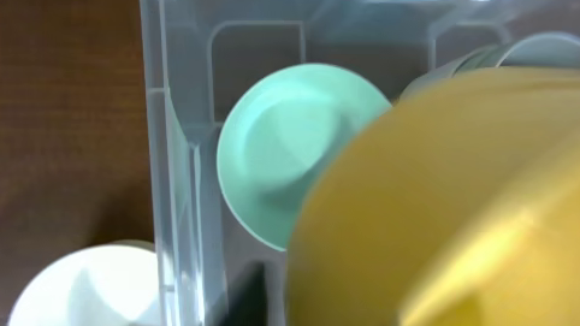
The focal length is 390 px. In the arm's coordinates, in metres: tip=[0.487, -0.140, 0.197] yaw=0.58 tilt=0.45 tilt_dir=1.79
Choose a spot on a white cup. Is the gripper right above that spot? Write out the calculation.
White cup: at (87, 308)
Where the gripper would land: (257, 179)
Offset right in the image ~ -0.122 m
Offset up in the image ~ -0.095 m
Image right, in the arm's axes = (cos(yaw), sin(yaw)) = (cos(0.58), sin(0.58)) = (0.836, 0.548)
Image up, in the arm's axes = (-sin(yaw), cos(yaw)) = (-0.548, 0.836)
Move = offset right * image right + offset up * image up = -0.122 * (0.836, 0.548) + (-0.095) * (-0.548, 0.836) = (-0.050, -0.146) m
New position = tip + move = (0.487, -0.140) + (-0.050, -0.146) = (0.437, -0.286) m
Length of the move = sqrt((-0.050)**2 + (-0.146)**2) = 0.154 m
Lined up (within 0.02 m)? 0.154 >= 0.02, so no
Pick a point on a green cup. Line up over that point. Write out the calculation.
Green cup: at (303, 111)
Where the gripper would land: (257, 179)
Offset right in the image ~ 0.032 m
Offset up in the image ~ 0.049 m
Image right, in the arm's axes = (cos(yaw), sin(yaw)) = (cos(0.58), sin(0.58)) = (0.836, 0.548)
Image up, in the arm's axes = (-sin(yaw), cos(yaw)) = (-0.548, 0.836)
Move = offset right * image right + offset up * image up = 0.032 * (0.836, 0.548) + 0.049 * (-0.548, 0.836) = (0.000, 0.059) m
New position = tip + move = (0.487, -0.140) + (0.000, 0.059) = (0.487, -0.081) m
Length of the move = sqrt(0.000**2 + 0.059**2) = 0.059 m
Lined up already (within 0.02 m)? 0.059 >= 0.02, so no
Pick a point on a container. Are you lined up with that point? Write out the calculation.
Container: at (376, 0)
Where the gripper would land: (257, 179)
Offset right in the image ~ 0.073 m
Offset up in the image ~ 0.120 m
Image right, in the arm's axes = (cos(yaw), sin(yaw)) = (cos(0.58), sin(0.58)) = (0.836, 0.548)
Image up, in the arm's axes = (-sin(yaw), cos(yaw)) = (-0.548, 0.836)
Move = offset right * image right + offset up * image up = 0.073 * (0.836, 0.548) + 0.120 * (-0.548, 0.836) = (-0.005, 0.140) m
New position = tip + move = (0.487, -0.140) + (-0.005, 0.140) = (0.482, 0.000) m
Length of the move = sqrt((-0.005)**2 + 0.140**2) = 0.140 m
Lined up (within 0.02 m)? 0.140 >= 0.02, so no
